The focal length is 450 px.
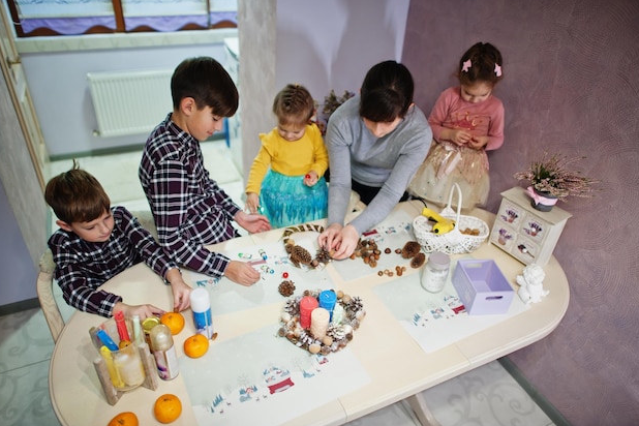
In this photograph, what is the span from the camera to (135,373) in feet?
3.38

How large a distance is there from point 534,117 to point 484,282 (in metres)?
0.69

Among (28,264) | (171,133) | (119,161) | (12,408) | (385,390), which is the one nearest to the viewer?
(385,390)

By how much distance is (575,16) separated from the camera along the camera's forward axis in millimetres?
1485

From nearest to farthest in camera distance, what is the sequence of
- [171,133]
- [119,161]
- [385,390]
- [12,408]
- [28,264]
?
[385,390], [171,133], [12,408], [28,264], [119,161]

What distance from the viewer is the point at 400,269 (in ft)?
4.83

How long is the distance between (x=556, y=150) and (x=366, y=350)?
105cm

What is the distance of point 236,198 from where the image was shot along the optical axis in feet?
10.7

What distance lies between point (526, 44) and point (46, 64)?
3175 mm

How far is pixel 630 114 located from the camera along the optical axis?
1382 mm

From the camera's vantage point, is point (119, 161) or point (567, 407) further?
point (119, 161)

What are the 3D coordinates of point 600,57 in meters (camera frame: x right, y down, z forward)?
(0.90, -0.50, 1.43)

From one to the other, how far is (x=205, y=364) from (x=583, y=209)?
136 centimetres

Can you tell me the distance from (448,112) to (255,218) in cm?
88

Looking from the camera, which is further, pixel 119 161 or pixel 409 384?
pixel 119 161

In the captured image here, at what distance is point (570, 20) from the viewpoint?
59.2 inches

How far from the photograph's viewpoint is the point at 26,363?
6.47ft

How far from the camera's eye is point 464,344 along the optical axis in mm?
1245

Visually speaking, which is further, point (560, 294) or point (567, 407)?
point (567, 407)

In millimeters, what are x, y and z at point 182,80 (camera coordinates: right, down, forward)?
(-408, -395, 1329)

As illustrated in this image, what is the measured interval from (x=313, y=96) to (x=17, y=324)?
72.9 inches

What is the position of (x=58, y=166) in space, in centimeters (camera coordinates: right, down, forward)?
(-202, -36, 346)

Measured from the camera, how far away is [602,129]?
1469 millimetres
